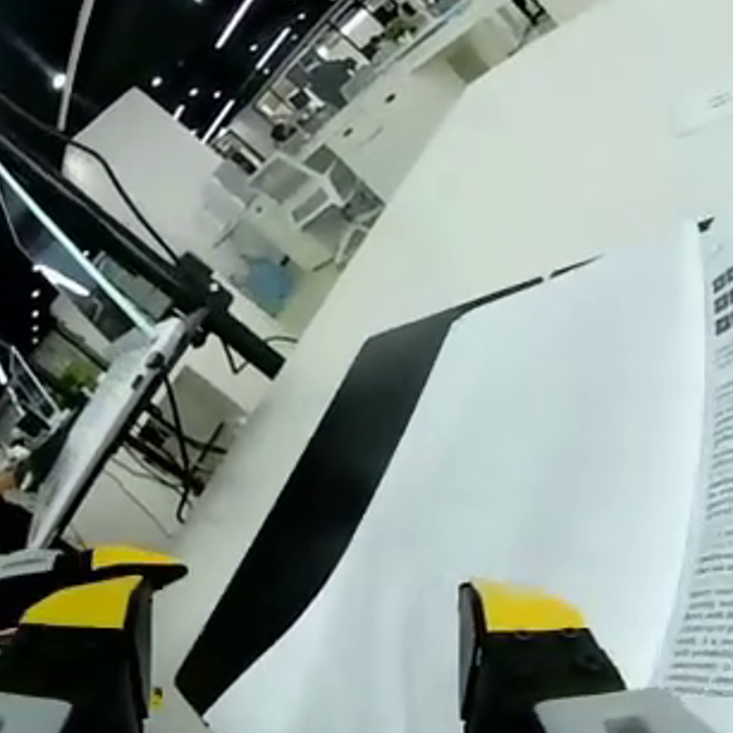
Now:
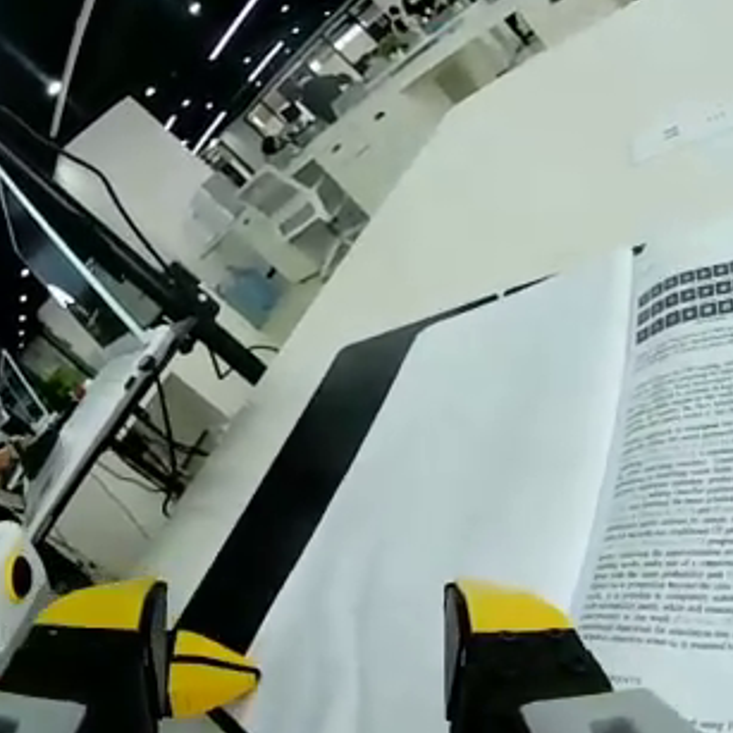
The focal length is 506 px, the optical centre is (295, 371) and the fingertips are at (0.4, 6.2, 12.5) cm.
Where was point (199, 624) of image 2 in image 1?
[218, 646]
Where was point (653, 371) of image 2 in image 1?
out of view
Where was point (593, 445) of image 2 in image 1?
[676, 456]
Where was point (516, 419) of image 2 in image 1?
[580, 420]
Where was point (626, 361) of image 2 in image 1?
[707, 356]
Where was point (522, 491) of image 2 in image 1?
[595, 508]
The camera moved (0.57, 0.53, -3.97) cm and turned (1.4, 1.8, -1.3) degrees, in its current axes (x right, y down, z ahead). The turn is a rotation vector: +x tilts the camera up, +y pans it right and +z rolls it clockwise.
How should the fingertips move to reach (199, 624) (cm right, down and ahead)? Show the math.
Same point in image 1: (218, 646)
Lens distortion: too large to triangulate
Depth: about 32.2 cm
Right of the camera: about -6.9 cm
Down from the camera: about 18.0 cm
Offset = (right, down, depth) - fingertips = (-6.9, 18.0, 32.2) - (0.4, 6.2, 12.5) = (-7.3, 11.8, 19.7) cm
Would closing now pinch that exact spot? no
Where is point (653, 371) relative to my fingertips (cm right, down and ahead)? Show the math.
Same point in image 1: out of view, so can't triangulate
Depth: about 17.4 cm
Right of the camera: about 15.0 cm
Down from the camera: about 0.0 cm
Offset = (right, down, depth) - fingertips = (15.0, 0.0, 17.4) - (0.4, 6.2, 12.5) = (14.6, -6.2, 4.9) cm
Would closing now pinch that exact spot? no
